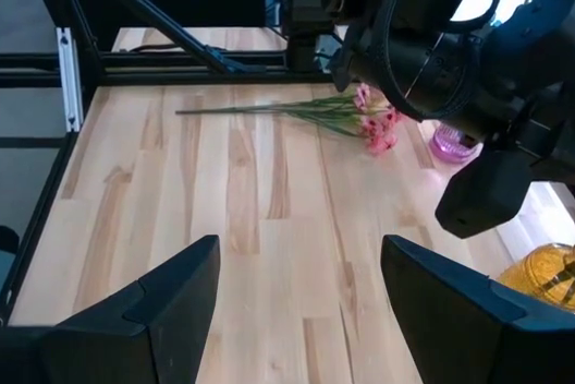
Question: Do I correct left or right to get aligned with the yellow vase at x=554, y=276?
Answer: Going by the photo, right.

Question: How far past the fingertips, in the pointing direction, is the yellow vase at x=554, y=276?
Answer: Still 18.7 cm.

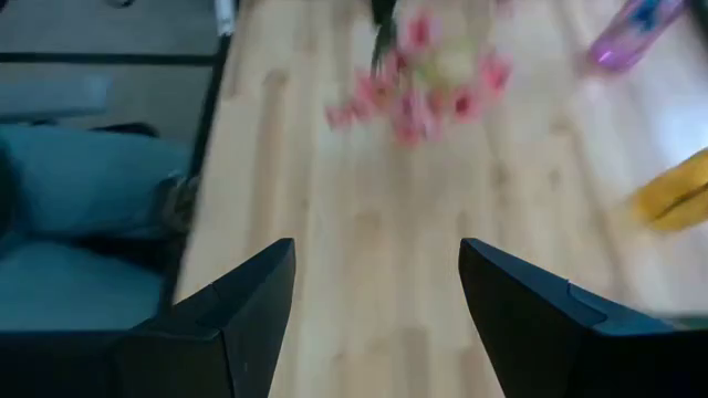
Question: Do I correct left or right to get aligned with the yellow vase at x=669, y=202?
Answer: Going by the photo, right.

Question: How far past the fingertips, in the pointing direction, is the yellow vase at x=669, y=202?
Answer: Still 26.4 cm.

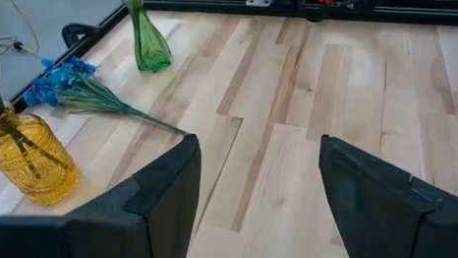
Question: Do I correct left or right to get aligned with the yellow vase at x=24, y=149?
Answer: Going by the photo, left.

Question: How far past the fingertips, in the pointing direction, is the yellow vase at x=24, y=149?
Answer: Still 19.6 cm.

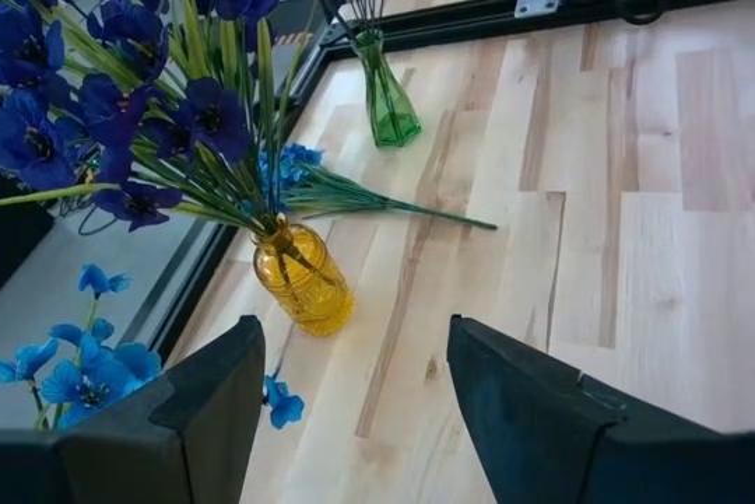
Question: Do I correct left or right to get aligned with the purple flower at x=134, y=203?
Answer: Going by the photo, left.

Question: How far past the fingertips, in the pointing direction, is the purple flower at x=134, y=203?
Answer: Still 8.8 cm.

